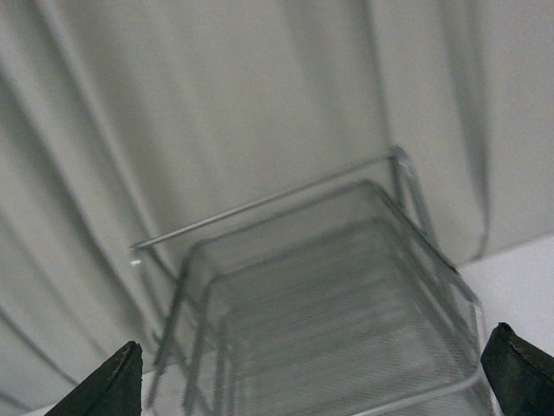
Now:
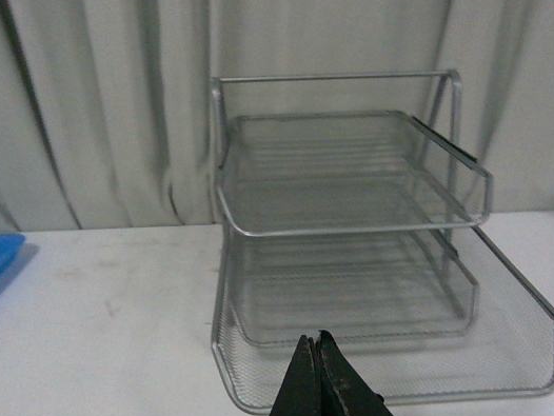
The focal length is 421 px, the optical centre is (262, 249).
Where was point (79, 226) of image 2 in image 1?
hidden
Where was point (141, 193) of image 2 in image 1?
hidden
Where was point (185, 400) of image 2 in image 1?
out of view
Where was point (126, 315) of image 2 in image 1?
out of view
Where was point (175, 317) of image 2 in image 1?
out of view
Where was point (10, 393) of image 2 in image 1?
out of view
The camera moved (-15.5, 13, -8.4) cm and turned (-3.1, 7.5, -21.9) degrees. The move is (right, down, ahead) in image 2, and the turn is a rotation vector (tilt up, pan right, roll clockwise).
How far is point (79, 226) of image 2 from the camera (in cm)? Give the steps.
Match in image 1: hidden, so can't triangulate
Depth by eye ≈ 72.8 cm
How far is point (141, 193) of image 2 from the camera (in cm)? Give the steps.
Match in image 1: hidden, so can't triangulate
Depth by eye ≈ 69.4 cm
